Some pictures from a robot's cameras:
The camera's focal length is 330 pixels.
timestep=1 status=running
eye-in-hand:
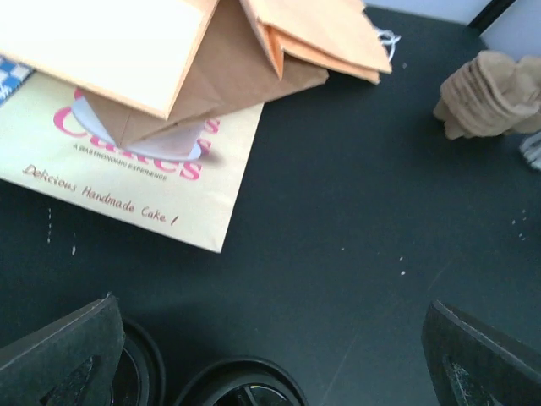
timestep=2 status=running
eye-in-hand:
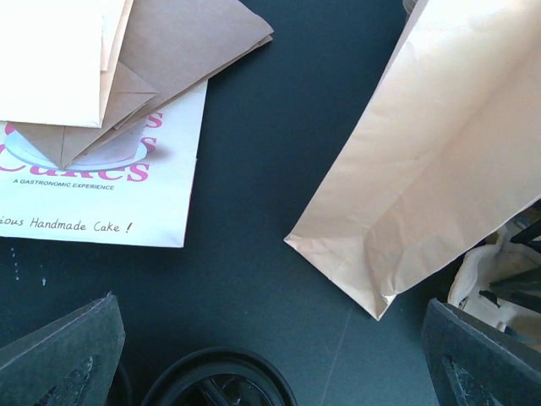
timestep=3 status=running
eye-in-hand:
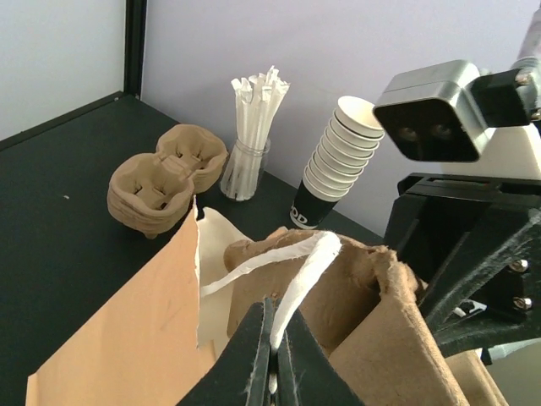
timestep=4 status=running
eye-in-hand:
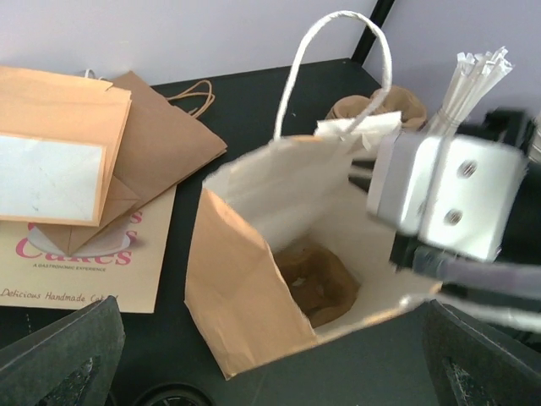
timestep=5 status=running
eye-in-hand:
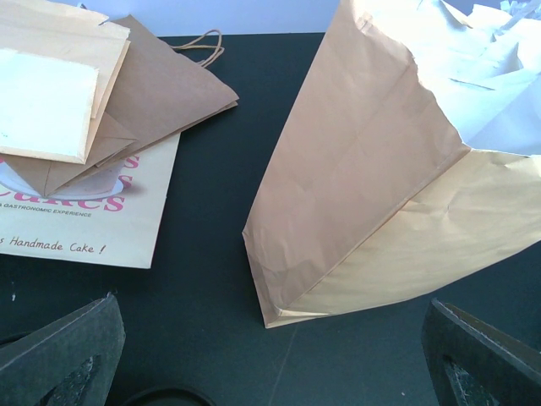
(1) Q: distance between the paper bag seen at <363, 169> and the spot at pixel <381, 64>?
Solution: 52 mm
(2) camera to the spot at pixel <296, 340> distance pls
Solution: 331 mm
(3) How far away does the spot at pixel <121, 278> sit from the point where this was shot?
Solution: 321 mm
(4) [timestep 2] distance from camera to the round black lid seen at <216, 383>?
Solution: 172 mm
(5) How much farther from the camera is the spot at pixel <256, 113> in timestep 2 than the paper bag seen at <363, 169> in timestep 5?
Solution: 205 mm
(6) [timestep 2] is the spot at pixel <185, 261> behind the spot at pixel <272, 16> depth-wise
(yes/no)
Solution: no
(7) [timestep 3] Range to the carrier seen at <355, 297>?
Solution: 143 mm
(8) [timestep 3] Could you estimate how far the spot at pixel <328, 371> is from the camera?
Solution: 58 mm
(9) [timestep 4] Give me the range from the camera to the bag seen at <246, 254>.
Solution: 216 mm
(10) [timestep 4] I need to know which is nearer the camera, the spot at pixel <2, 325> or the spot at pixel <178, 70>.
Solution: the spot at pixel <2, 325>
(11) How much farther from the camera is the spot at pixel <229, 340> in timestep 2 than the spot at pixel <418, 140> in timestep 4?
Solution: 138 mm
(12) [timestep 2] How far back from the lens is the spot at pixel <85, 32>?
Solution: 285 mm
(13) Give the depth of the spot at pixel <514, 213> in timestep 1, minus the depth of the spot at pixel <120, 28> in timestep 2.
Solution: 156 mm
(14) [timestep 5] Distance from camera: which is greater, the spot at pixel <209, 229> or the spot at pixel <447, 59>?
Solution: the spot at pixel <209, 229>
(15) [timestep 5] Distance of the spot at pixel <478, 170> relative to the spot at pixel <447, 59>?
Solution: 153 mm
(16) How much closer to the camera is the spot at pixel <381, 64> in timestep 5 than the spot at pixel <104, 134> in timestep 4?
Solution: 331 mm
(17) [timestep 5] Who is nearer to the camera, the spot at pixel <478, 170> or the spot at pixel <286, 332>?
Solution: the spot at pixel <478, 170>
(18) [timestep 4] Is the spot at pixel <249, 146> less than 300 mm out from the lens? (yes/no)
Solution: no
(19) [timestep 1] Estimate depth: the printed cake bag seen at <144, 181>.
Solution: 288 mm
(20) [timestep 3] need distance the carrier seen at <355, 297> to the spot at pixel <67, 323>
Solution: 400 mm
